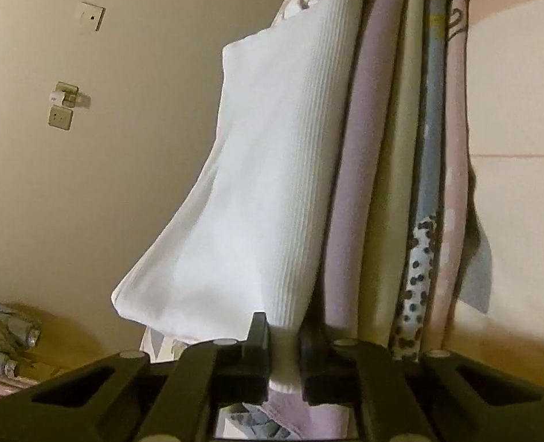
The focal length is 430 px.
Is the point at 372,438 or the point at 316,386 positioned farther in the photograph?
the point at 316,386

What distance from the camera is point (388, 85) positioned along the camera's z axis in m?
0.139

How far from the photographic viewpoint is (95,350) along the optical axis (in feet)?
6.731

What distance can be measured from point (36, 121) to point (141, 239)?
681 millimetres

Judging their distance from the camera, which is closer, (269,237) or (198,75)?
(269,237)

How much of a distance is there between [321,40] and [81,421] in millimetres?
141

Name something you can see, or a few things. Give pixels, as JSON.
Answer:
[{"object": "folded white ribbed-knit garment", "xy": [259, 174]}]

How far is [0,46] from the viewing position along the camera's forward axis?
127.5 cm

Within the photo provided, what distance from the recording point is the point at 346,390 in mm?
93

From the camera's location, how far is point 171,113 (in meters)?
1.535

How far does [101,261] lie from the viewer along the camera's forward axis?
1820 mm

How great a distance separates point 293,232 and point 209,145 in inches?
60.92

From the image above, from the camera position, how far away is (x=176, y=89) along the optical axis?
149.1 centimetres

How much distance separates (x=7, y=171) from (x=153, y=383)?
183.7 cm

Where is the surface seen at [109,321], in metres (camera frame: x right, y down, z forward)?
(-0.828, 0.511, 1.994)

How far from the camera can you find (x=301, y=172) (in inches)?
5.18

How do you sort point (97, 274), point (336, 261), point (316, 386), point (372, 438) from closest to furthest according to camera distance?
1. point (372, 438)
2. point (316, 386)
3. point (336, 261)
4. point (97, 274)

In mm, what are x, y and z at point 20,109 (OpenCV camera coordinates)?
(-999, -439, 1419)
